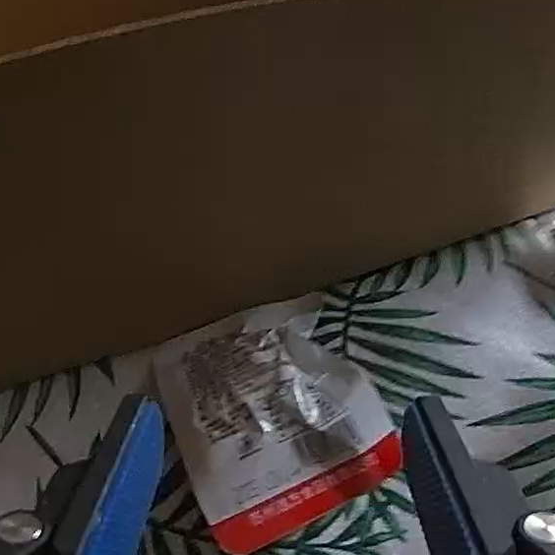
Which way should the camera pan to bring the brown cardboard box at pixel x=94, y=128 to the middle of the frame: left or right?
Left
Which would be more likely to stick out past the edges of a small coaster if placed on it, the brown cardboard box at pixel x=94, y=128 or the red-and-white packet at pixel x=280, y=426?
The brown cardboard box
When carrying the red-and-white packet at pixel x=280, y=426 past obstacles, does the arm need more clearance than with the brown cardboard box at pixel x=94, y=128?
No
